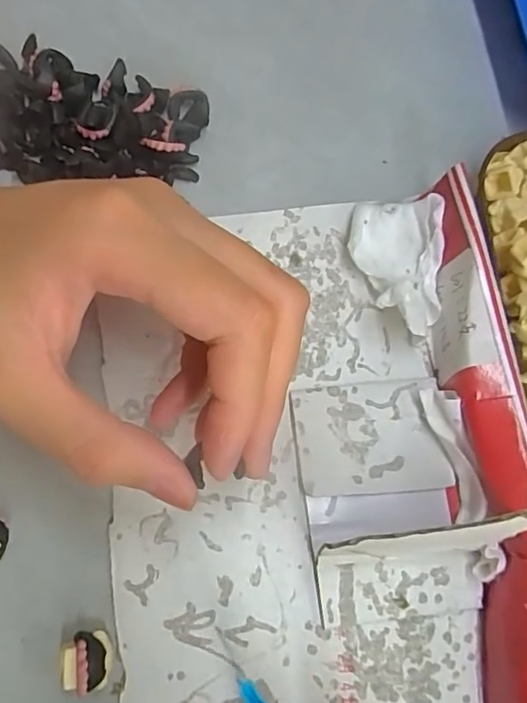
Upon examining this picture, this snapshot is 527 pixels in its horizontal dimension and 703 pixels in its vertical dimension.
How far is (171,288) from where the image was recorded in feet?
0.41

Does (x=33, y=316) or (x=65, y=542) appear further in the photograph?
(x=65, y=542)

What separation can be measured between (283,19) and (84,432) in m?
0.20

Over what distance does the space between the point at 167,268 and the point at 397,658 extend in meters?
0.14

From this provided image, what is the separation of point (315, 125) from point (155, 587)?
18.2 cm

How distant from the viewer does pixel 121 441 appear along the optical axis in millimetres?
139

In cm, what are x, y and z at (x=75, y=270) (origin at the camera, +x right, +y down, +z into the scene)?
(-4.4, -1.9, 12.9)

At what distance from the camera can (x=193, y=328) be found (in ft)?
0.43

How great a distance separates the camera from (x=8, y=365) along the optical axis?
0.448 ft

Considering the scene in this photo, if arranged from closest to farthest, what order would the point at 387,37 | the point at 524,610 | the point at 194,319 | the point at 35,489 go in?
the point at 194,319 → the point at 524,610 → the point at 35,489 → the point at 387,37

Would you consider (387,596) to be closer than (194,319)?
No

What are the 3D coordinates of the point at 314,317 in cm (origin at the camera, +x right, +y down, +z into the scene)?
(1.9, -1.2, 20.6)

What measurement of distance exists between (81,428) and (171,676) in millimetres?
91

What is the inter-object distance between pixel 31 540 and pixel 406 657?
0.415 feet

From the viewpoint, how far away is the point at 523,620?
16.5 cm

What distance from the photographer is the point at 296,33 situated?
9.26 inches

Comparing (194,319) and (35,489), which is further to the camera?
(35,489)

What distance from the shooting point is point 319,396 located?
19.6 centimetres

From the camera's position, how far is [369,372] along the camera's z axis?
0.20 m

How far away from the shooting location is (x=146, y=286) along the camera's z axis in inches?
5.00

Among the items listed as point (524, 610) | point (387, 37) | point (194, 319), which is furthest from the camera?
point (387, 37)

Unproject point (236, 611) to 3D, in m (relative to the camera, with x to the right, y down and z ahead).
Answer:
(-0.009, 0.083, 0.181)
